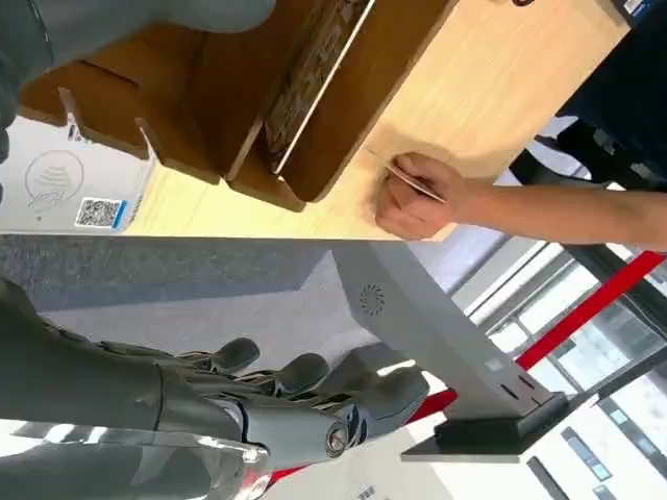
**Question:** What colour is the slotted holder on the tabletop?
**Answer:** The slotted holder is brown.

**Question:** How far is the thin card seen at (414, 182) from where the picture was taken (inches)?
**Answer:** 17.2 inches

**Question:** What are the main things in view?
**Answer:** A brown slotted holder, a wooden tabletop, a person's hand and arm, grey robot hands, a grey table leg and a window are in view.

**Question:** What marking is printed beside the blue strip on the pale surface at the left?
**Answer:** A square black-and-white code that looks like a QR code is printed there.

